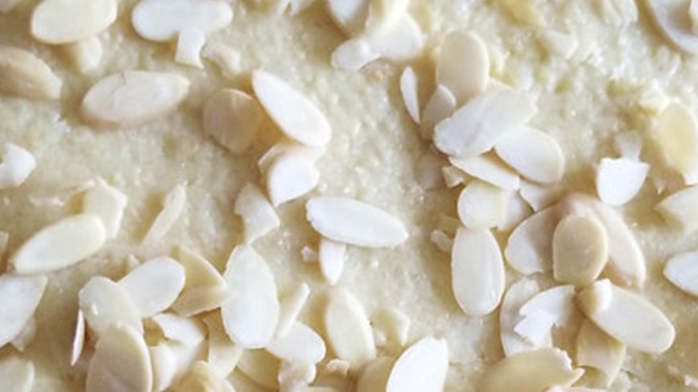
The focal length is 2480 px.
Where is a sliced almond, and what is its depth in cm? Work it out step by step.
Position in the image: (250, 300)
Edge pixels: (244, 245), (253, 350)
Size in pixels = √((253 − 244)² + (350 − 245)²) = 105 px
Physical size ≈ 2.2 cm
Depth = focal length × physical size ÷ size in pixels = 2480 × 2.2 ÷ 105 = 52.0 cm
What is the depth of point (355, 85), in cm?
53.2
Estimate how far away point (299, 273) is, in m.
0.53
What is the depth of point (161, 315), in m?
0.52
